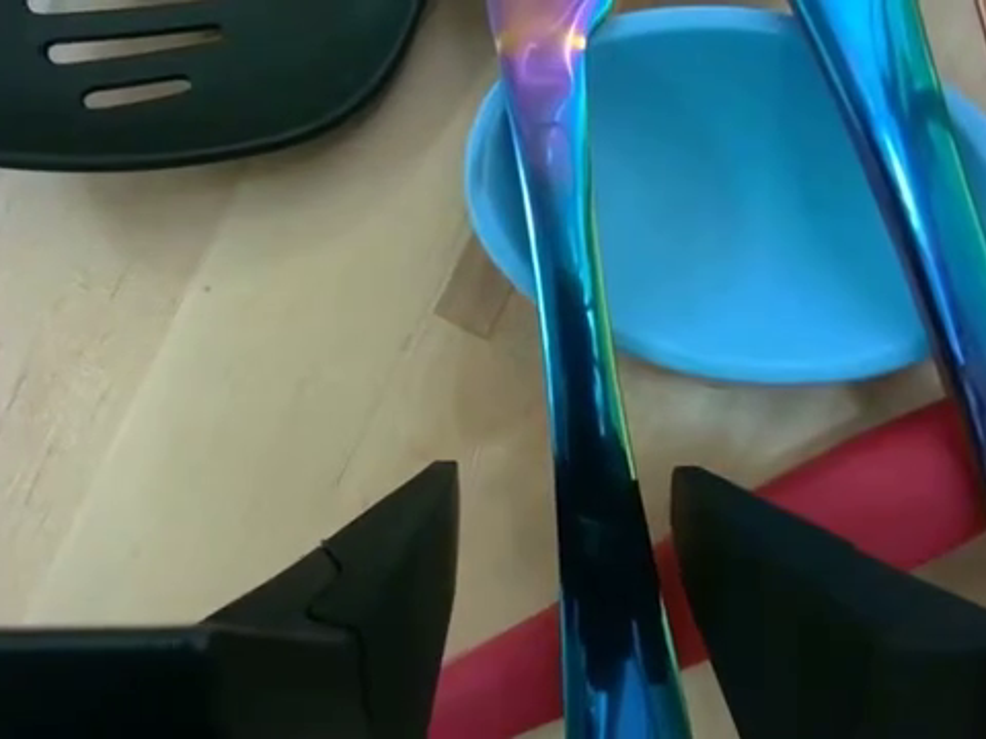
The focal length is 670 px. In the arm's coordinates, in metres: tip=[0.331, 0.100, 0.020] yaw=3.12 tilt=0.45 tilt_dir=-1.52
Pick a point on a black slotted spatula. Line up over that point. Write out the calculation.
Black slotted spatula: at (132, 74)
Going straight down, the gripper lands at: (568, 491)
Offset right in the image ≈ -0.087 m
Offset up in the image ≈ 0.084 m
Image right, in the arm's axes = (cos(yaw), sin(yaw)) = (cos(3.12), sin(3.12)) = (-1.000, 0.022)
Image up, in the arm's axes = (-sin(yaw), cos(yaw)) = (-0.022, -1.000)
Move = offset right × image right + offset up × image up = -0.087 × (-1.000, 0.022) + 0.084 × (-0.022, -1.000) = (0.085, -0.086) m
Target = tip + move = (0.331, 0.100) + (0.085, -0.086) = (0.416, 0.014) m
Distance to move = √(0.085² + (-0.086)²) = 0.121 m
Lined up before moving (within 0.02 m)? 0.121 ≥ 0.02, so no
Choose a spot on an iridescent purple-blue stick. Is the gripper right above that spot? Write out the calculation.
Iridescent purple-blue stick: at (567, 352)
Going straight down, the gripper lands at: (568, 491)
Offset right in the image ≈ 0.001 m
Offset up in the image ≈ 0.023 m
Image right, in the arm's axes = (cos(yaw), sin(yaw)) = (cos(3.12), sin(3.12)) = (-1.000, 0.022)
Image up, in the arm's axes = (-sin(yaw), cos(yaw)) = (-0.022, -1.000)
Move = offset right × image right + offset up × image up = 0.001 × (-1.000, 0.022) + 0.023 × (-0.022, -1.000) = (-0.002, -0.023) m
Target = tip + move = (0.331, 0.100) + (-0.002, -0.023) = (0.329, 0.077) m
Distance to move = √((-0.002)² + (-0.023)²) = 0.023 m
Lined up (within 0.02 m)? 0.023 ≥ 0.02, so no
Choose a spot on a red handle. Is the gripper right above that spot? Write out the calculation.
Red handle: at (828, 493)
Going straight down, the gripper lands at: (568, 491)
Offset right in the image ≈ 0.044 m
Offset up in the image ≈ 0.000 m
Image right, in the arm's axes = (cos(yaw), sin(yaw)) = (cos(3.12), sin(3.12)) = (-1.000, 0.022)
Image up, in the arm's axes = (-sin(yaw), cos(yaw)) = (-0.022, -1.000)
Move = offset right × image right + offset up × image up = 0.044 × (-1.000, 0.022) + 0.000 × (-0.022, -1.000) = (-0.044, 0.001) m
Target = tip + move = (0.331, 0.100) + (-0.044, 0.001) = (0.287, 0.101) m
Distance to move = √((-0.044)² + 0.001²) = 0.044 m
Lined up (within 0.02 m)? 0.044 ≥ 0.02, so no
